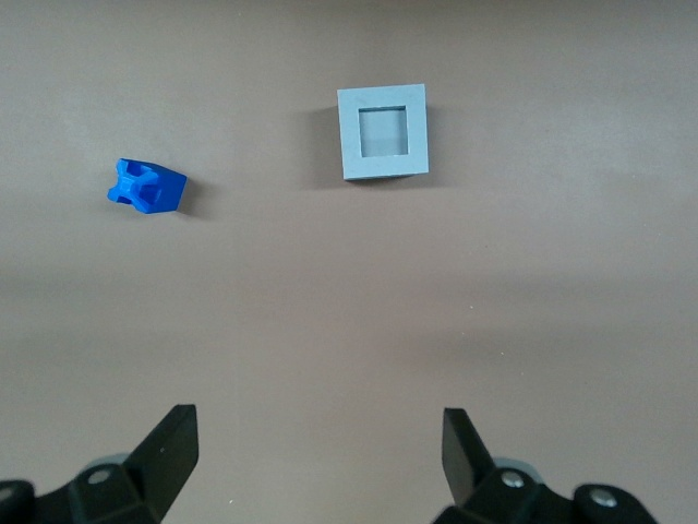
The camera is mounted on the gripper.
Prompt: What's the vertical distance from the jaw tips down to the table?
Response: 38.4 centimeters

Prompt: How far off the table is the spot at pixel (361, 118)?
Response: 6.7 centimeters

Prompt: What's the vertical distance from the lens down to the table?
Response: 52.9 centimeters

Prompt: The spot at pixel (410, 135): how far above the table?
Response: 7.8 centimeters

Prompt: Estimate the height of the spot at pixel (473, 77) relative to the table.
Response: 0.0 centimeters

